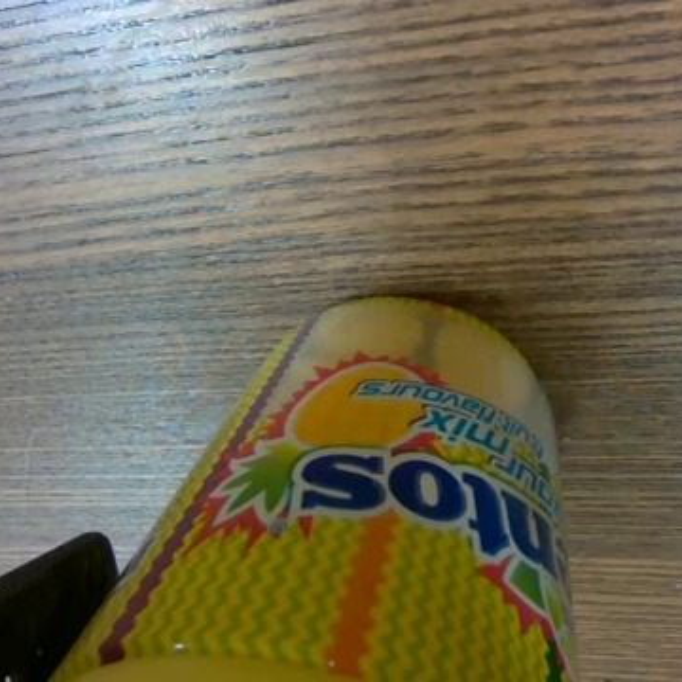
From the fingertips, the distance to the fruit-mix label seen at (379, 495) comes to 3.3 centimetres.
